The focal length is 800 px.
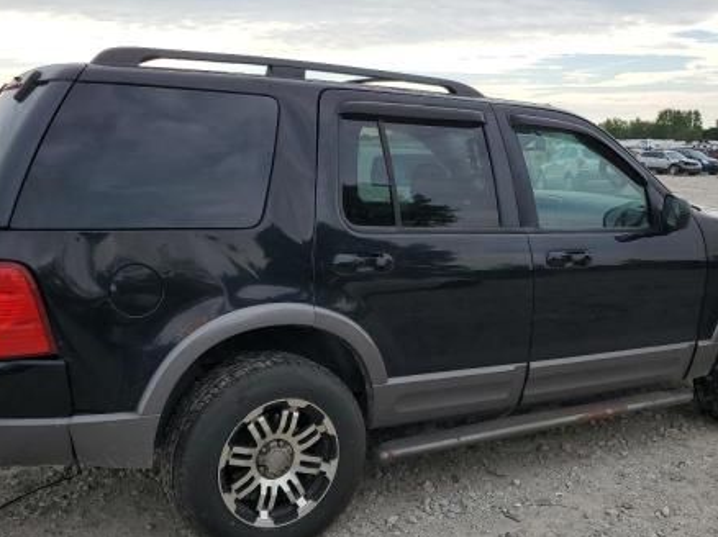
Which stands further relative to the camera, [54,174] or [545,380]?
[545,380]

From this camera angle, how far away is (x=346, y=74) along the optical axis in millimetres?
3580

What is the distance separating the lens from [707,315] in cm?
429

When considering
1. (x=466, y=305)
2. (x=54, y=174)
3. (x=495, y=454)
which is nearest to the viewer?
(x=54, y=174)

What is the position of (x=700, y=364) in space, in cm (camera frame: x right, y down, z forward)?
(188, 53, 435)

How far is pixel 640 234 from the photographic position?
13.3 feet

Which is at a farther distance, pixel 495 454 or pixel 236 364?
pixel 495 454

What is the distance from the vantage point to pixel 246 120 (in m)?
3.19

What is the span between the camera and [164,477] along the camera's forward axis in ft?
10.0

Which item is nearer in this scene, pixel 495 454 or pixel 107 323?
pixel 107 323

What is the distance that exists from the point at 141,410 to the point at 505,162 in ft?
6.44

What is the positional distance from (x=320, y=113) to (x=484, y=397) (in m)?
1.48

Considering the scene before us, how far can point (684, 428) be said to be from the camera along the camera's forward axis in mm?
4642

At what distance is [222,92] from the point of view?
316 centimetres

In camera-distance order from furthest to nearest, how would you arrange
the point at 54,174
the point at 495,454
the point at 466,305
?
the point at 495,454 > the point at 466,305 > the point at 54,174

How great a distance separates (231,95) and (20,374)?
130 centimetres

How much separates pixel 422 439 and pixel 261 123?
1531 millimetres

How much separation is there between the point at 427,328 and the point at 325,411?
1.95 ft

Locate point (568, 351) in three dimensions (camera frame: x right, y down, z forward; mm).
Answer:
(1011, 400, 3836)

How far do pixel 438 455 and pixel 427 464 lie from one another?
0.42 feet

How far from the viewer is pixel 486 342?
360 centimetres

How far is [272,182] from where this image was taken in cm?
317

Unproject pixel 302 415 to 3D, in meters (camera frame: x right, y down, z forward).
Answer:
(-0.23, 0.59, 3.19)
